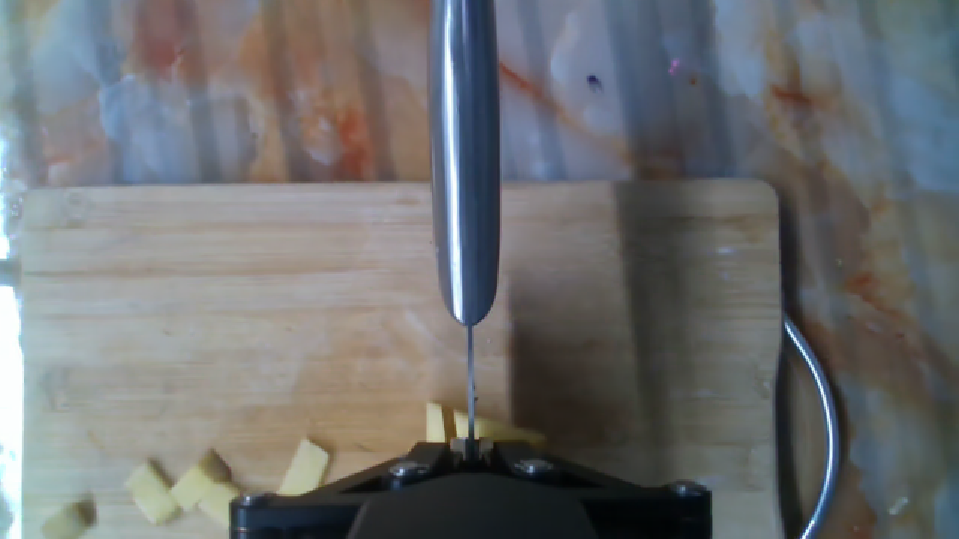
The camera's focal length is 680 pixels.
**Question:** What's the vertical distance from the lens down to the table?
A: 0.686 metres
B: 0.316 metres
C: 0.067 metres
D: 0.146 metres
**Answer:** B

